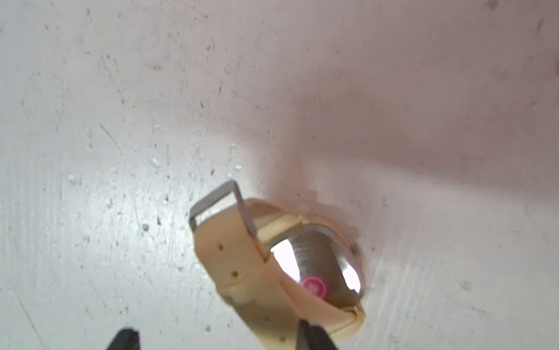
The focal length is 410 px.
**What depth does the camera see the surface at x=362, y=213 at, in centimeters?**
The camera is 15.0 cm from the surface at x=362, y=213.

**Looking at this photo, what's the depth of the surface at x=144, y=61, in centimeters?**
The surface at x=144, y=61 sits about 13.5 cm away.

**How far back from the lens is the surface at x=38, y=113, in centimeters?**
It's 14.4 cm away.

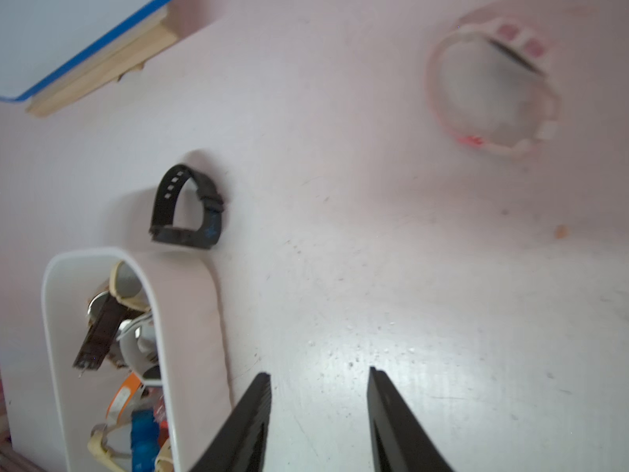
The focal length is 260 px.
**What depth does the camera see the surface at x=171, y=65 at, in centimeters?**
The camera is 24.8 cm from the surface at x=171, y=65.

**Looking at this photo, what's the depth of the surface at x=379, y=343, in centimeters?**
The surface at x=379, y=343 sits about 18.2 cm away.

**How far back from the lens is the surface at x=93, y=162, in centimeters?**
It's 31.5 cm away.

